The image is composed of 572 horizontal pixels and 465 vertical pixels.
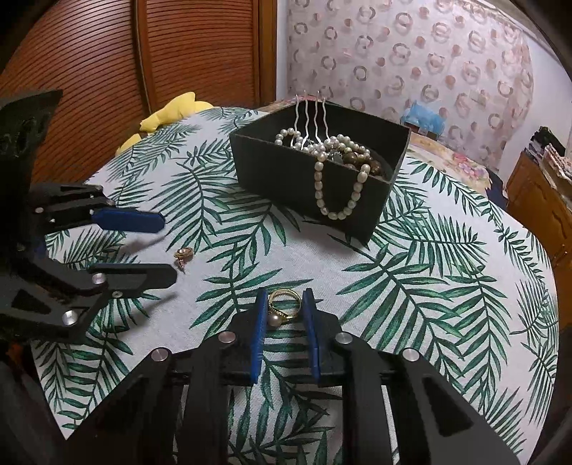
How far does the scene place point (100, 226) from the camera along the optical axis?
4.74 inches

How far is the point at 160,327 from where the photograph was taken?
0.12m

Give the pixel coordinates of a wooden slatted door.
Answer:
[107,72]

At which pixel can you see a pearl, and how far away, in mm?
(282,308), 129 mm

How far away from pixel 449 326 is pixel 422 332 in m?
0.03

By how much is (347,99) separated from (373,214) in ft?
6.90

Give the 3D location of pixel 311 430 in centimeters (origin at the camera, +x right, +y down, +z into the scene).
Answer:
(1.4, 9.9, 8.3)

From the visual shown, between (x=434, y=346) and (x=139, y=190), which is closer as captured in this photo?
(x=434, y=346)

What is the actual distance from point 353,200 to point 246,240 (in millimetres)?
81

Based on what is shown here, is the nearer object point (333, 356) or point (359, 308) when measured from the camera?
point (333, 356)

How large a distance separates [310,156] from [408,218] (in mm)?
110

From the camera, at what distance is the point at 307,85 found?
1797mm

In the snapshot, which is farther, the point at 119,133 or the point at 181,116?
the point at 119,133

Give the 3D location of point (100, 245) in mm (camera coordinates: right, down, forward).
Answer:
(-182, 4, 162)

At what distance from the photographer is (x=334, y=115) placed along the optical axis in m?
0.21

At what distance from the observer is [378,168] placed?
193mm

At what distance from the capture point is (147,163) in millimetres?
252

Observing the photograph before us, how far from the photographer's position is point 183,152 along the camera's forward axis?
0.26 m

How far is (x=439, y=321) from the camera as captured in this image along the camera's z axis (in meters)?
0.12
